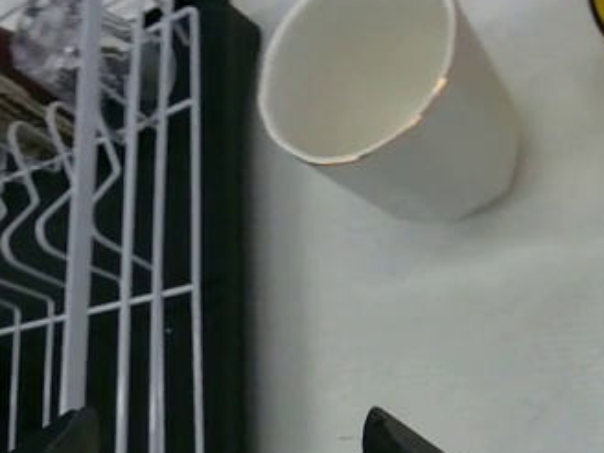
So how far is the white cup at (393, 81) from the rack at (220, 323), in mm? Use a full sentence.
A string stretched from the white cup at (393, 81) to the rack at (220, 323) would measure 141 millimeters.
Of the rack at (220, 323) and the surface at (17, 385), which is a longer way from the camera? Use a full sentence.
Between the rack at (220, 323) and the surface at (17, 385), the one lying at greater depth is the surface at (17, 385).
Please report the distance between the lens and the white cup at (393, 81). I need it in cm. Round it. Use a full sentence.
The z-distance from the camera to the white cup at (393, 81) is 34 centimeters.
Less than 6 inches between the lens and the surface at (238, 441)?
no
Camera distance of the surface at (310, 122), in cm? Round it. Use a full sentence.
The surface at (310, 122) is at a depth of 30 centimeters.
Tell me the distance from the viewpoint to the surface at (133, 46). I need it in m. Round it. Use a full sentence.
The estimated depth of the surface at (133, 46) from the camera is 0.39 meters.
